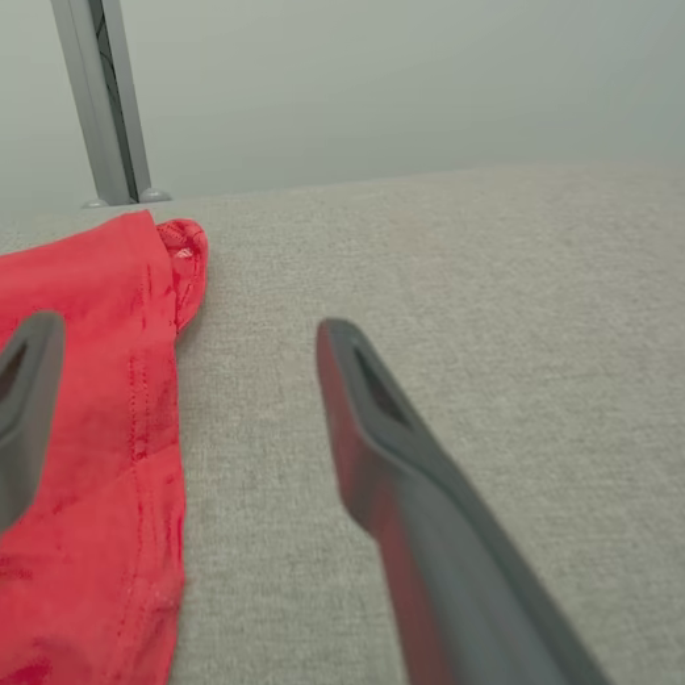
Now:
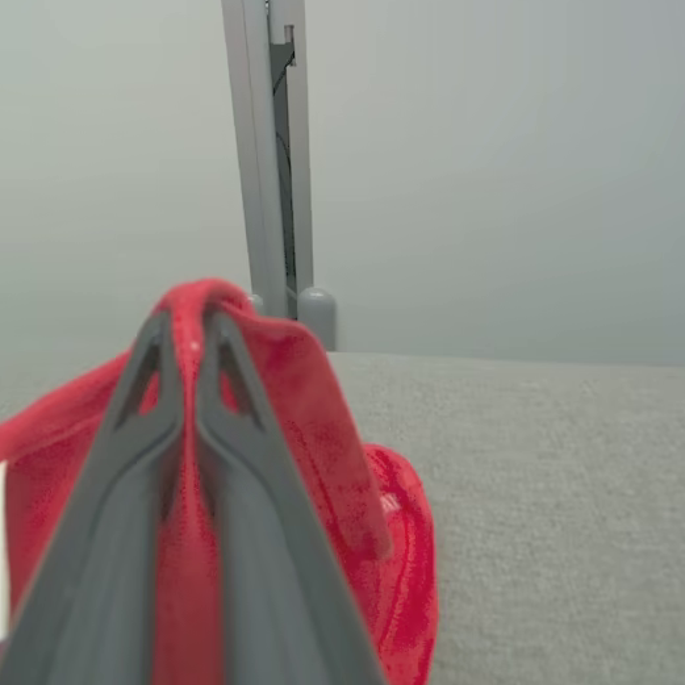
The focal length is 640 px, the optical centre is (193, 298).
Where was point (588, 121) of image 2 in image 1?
[349, 13]
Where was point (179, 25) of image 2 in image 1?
out of view
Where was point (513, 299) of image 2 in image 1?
[316, 175]
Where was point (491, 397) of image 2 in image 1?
[268, 198]
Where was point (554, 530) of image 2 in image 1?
[300, 251]
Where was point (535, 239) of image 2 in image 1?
[325, 120]
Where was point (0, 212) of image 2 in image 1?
out of view
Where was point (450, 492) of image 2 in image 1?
[231, 245]
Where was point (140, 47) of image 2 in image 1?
out of view
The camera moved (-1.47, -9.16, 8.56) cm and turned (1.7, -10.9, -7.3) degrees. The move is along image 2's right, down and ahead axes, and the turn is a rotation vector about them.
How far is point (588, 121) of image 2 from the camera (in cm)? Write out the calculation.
Match in image 1: (349, 13)
Lens distortion: too large to triangulate
Depth by eye ≈ 50.9 cm
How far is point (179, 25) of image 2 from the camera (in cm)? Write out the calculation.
Match in image 1: out of view, so can't triangulate
Depth by eye ≈ 55.6 cm
